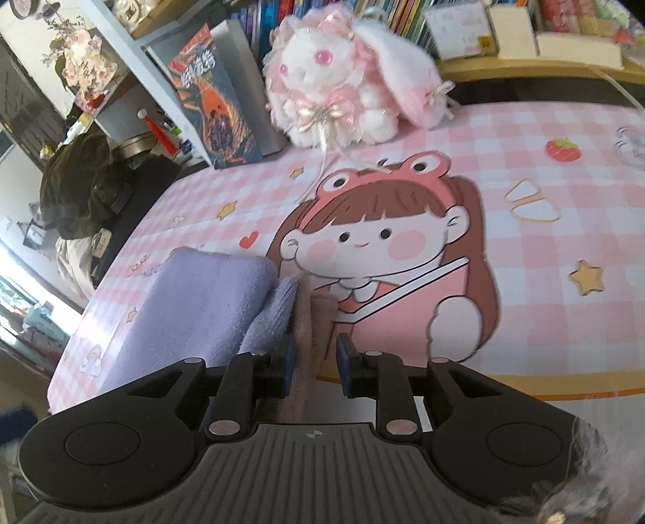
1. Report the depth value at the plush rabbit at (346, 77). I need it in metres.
0.259 metres
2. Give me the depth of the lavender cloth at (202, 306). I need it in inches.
7.7 inches
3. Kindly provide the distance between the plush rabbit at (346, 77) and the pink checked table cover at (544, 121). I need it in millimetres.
213 millimetres
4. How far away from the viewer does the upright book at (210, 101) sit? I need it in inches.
15.7 inches
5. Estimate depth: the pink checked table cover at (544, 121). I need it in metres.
0.212 metres
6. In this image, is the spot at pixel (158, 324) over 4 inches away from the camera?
Yep
